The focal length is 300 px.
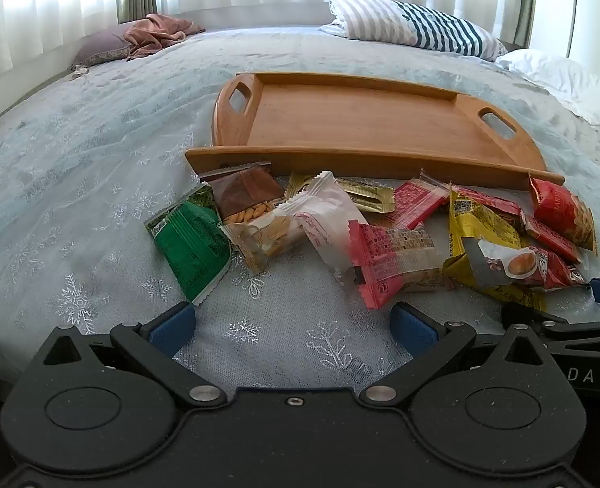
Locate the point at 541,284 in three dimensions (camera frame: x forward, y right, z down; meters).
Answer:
(0.131, 0.139, 0.025)

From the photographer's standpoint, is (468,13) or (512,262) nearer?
(512,262)

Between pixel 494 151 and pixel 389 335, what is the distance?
27.9 cm

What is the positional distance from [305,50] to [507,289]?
788mm

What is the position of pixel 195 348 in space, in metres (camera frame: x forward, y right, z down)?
(0.133, -0.050, 0.051)

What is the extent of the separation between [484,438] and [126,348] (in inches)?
3.67

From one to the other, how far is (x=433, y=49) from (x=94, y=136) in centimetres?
134.2

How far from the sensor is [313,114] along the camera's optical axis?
1.030 ft

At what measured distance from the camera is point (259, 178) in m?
0.206

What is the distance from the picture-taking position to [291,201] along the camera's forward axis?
0.163 m

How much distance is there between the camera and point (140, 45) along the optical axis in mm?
823

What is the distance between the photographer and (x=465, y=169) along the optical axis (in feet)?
0.735

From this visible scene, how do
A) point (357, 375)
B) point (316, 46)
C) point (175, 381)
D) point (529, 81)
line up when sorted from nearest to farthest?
point (175, 381)
point (357, 375)
point (316, 46)
point (529, 81)

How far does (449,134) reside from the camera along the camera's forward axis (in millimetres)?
302

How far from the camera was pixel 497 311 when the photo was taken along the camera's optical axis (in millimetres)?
147

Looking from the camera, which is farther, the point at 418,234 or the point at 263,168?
the point at 263,168

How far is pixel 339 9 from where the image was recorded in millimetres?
1012

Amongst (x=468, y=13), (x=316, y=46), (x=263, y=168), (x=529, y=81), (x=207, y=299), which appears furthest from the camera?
(x=468, y=13)

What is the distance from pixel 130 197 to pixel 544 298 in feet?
1.014

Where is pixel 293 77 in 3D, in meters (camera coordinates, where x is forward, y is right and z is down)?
(0.389, -0.009, -0.242)

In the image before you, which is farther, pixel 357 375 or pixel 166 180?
pixel 166 180

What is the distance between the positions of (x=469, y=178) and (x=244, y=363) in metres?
0.231

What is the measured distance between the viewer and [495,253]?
0.139 meters
